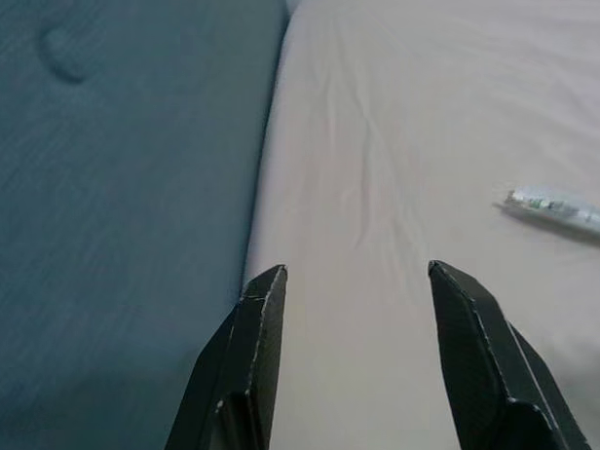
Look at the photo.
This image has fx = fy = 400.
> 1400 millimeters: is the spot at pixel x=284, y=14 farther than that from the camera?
No.
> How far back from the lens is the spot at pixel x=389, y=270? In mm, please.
Around 345 millimeters.
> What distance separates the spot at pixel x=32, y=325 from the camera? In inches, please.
It's 5.1 inches away.
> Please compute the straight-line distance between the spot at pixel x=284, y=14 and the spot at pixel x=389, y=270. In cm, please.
Estimated: 58.6 centimeters.
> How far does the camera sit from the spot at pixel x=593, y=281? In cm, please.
It's about 31.5 centimeters away.
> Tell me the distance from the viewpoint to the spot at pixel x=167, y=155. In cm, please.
It's 22.8 centimeters away.
